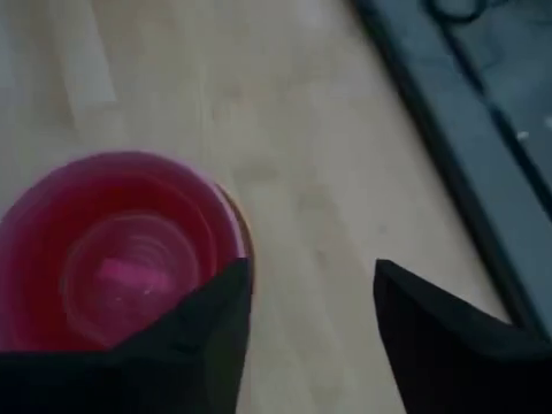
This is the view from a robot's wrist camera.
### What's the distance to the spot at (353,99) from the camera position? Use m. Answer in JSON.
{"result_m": 0.422}

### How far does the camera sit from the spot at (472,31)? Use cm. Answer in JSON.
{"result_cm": 163.7}

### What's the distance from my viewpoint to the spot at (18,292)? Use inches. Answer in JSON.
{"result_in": 8.5}

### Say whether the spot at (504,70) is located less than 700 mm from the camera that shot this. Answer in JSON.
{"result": false}

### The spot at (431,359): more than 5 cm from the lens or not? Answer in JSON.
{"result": true}

